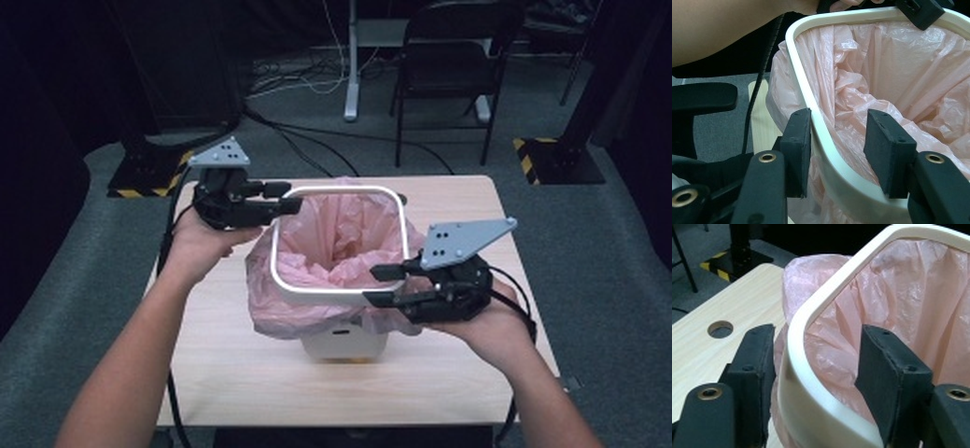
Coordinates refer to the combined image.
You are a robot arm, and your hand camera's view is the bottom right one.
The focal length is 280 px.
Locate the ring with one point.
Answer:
[924,233]

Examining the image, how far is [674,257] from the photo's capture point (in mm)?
1754

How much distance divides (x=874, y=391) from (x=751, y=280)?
0.616 m

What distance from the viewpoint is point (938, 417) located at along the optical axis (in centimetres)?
6.7

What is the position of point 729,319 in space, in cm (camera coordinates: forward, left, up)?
(55.8, 18.5, 3.3)

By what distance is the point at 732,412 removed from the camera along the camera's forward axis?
2.45 inches

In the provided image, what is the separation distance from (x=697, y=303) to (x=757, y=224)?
0.573m

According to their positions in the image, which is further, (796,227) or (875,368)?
(796,227)

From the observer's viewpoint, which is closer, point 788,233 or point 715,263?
point 788,233

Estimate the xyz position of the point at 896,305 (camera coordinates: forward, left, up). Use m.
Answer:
(0.203, -0.052, 0.021)

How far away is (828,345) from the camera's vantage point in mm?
116

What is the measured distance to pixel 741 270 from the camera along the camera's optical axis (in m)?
1.700

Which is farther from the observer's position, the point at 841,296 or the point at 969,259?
the point at 969,259

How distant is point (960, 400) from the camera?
0.069 m

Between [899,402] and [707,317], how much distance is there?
1.789 feet

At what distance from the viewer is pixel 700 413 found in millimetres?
61

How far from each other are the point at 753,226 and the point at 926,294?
1.600 metres

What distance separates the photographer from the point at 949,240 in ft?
0.651
